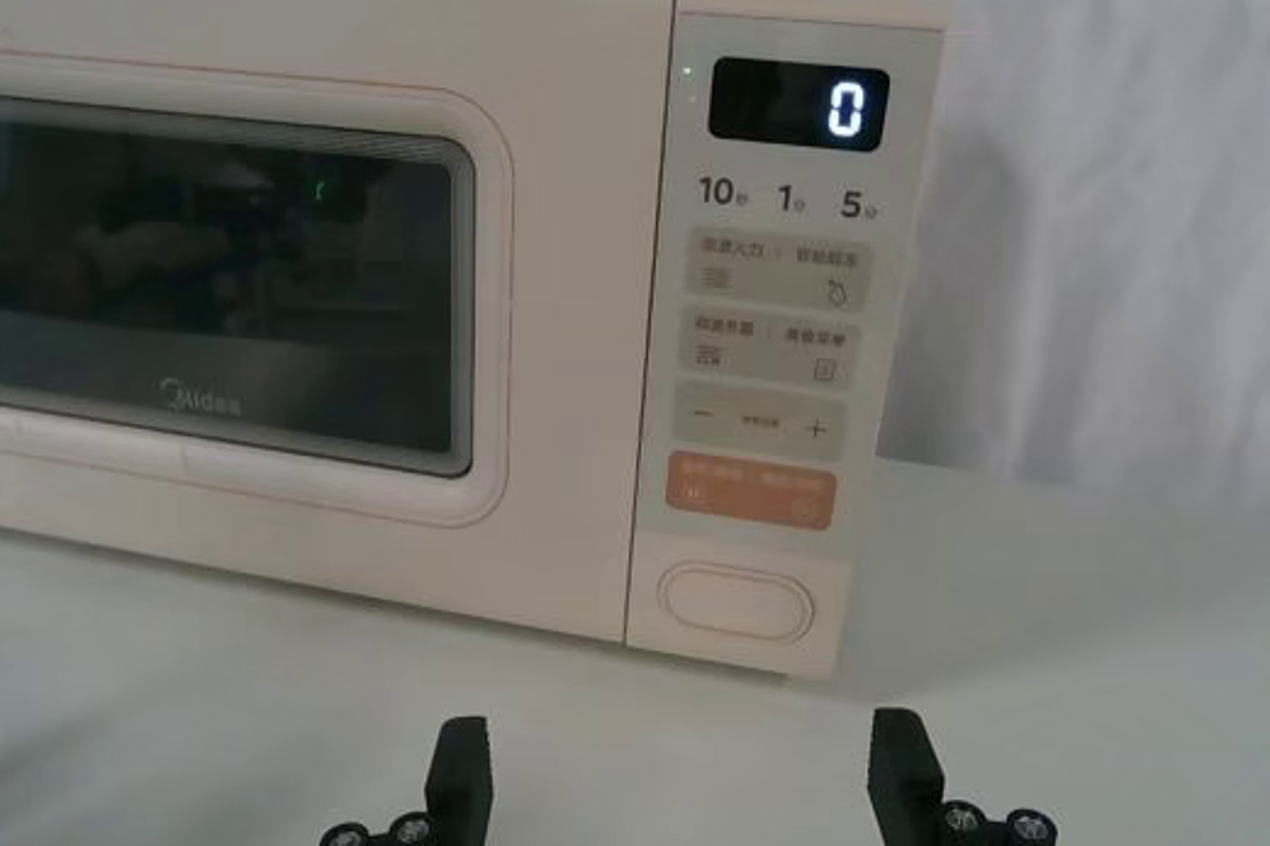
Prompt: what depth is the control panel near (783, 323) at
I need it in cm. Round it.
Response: The camera is 31cm from the control panel near (783, 323).

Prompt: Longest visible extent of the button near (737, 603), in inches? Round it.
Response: About 2in, I think.

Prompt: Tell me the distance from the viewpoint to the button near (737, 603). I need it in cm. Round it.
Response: It's 36cm away.

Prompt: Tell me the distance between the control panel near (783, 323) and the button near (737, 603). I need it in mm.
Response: Looks like 108mm.

